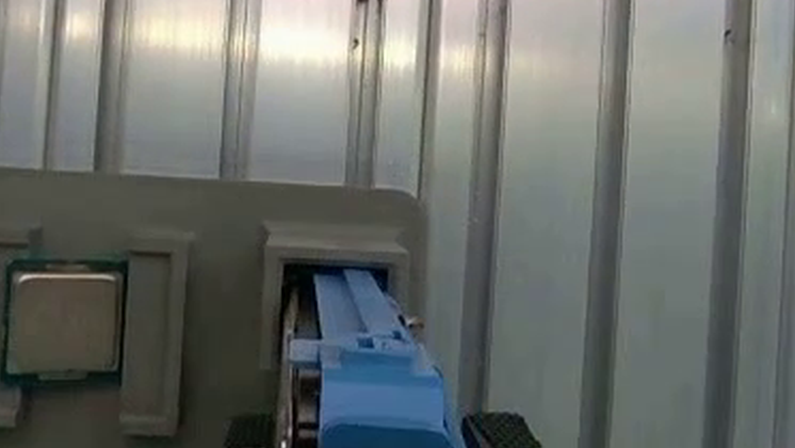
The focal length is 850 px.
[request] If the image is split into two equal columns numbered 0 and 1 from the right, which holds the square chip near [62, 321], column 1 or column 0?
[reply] column 1
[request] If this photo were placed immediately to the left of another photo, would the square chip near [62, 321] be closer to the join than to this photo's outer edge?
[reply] no
